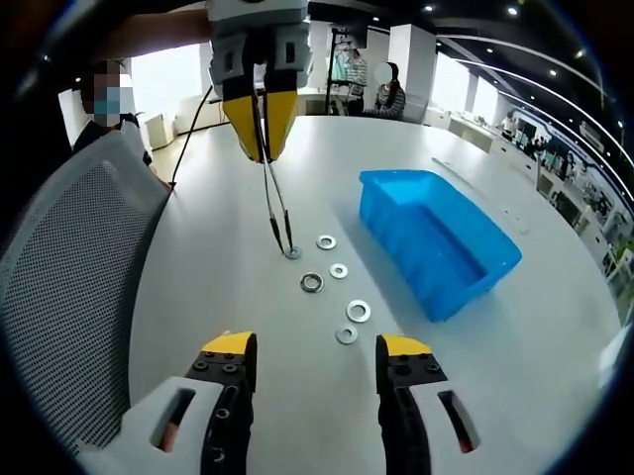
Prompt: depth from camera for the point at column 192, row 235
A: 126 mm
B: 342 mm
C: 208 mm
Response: C: 208 mm

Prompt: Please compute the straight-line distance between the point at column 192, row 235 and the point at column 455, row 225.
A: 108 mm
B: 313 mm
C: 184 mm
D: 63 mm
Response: B: 313 mm

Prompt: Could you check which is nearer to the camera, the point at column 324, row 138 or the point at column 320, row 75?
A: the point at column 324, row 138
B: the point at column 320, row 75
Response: A: the point at column 324, row 138

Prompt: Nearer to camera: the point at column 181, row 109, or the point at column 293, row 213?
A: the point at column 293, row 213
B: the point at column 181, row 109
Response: A: the point at column 293, row 213

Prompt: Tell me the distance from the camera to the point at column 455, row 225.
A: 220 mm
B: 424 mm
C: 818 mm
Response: A: 220 mm

